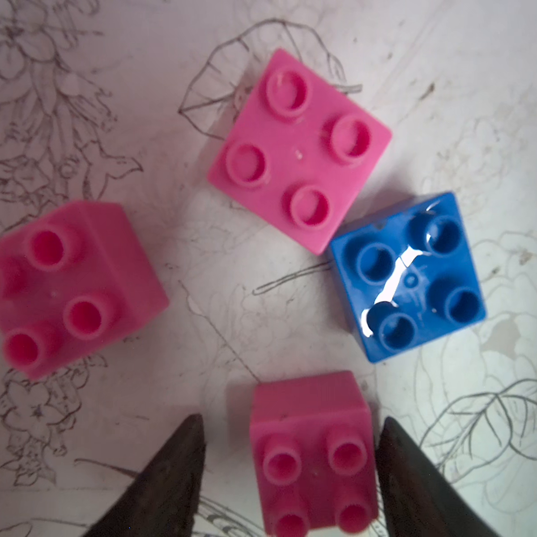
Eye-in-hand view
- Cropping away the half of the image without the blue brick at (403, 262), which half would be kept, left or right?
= right
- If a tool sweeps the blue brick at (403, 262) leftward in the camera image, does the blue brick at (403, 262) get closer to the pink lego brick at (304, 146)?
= yes
